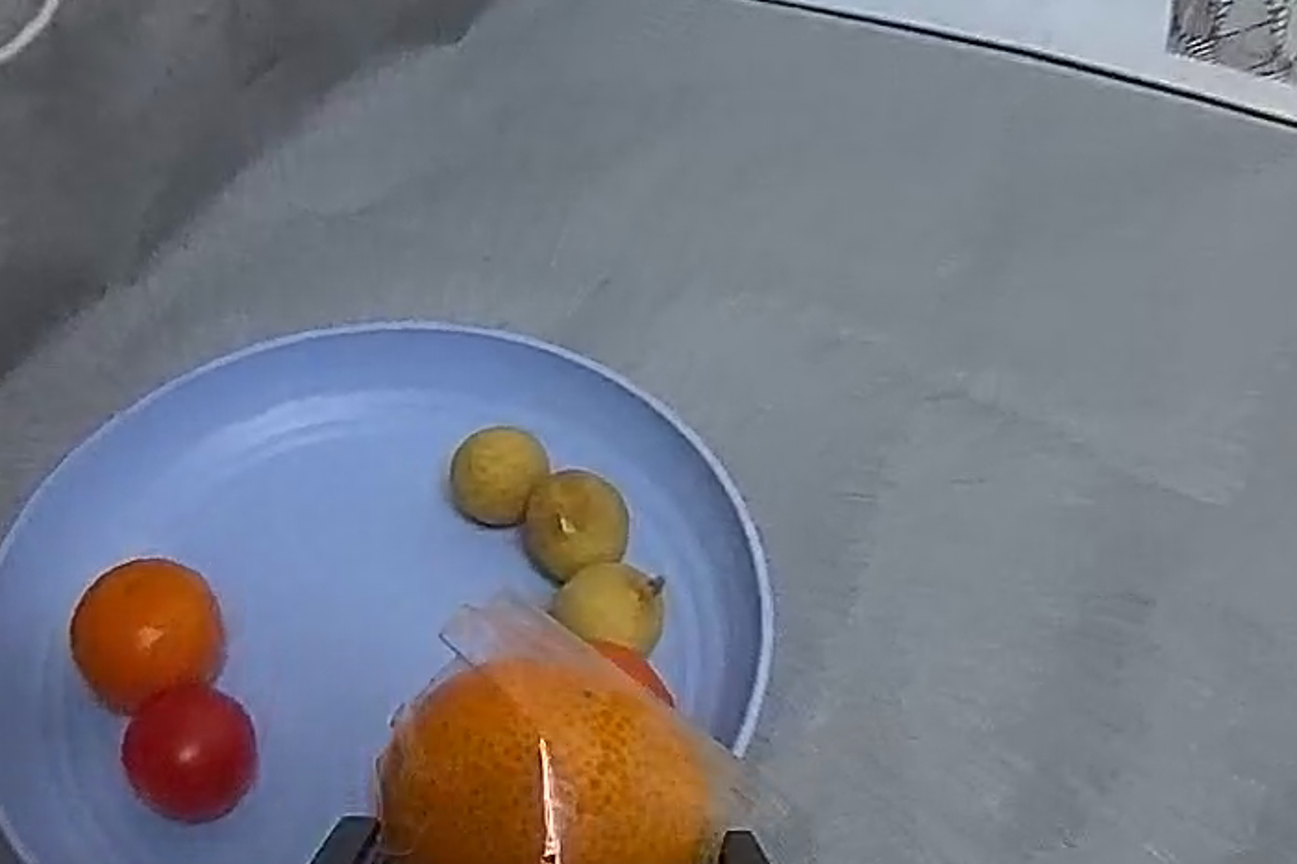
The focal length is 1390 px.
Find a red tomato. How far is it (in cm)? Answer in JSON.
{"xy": [189, 750], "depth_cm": 30.4}
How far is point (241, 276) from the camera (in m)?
0.421
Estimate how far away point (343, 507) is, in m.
0.368
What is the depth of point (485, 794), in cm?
12.9
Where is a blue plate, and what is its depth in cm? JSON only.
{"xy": [291, 467], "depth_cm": 37.6}
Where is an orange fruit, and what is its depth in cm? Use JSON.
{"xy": [148, 624], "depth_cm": 31.9}
